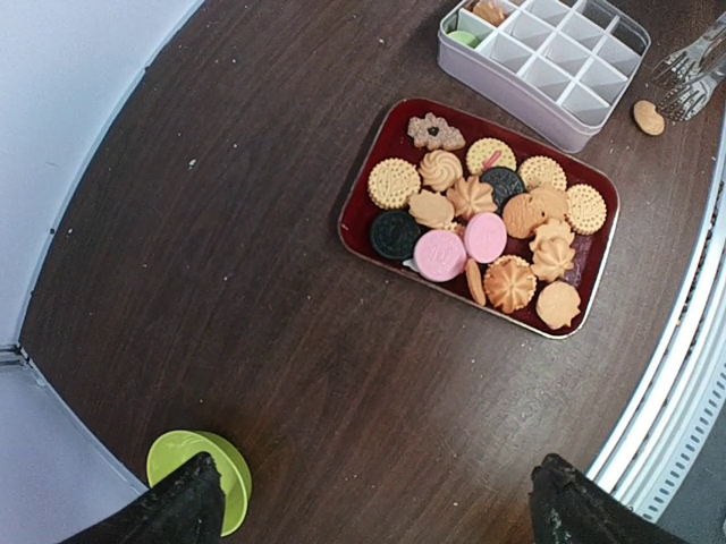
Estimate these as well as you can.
Taking the red tray at (x=391, y=142) as the starting point, is the lime bowl at (x=175, y=447) up or down in the frame?
down
Quick check: is the red tray at (x=391, y=142) to the left of the end effector?
no
To bring the lime bowl at (x=175, y=447) to the red tray at (x=391, y=142), should the robot move it toward the left or the right side of the image?
right
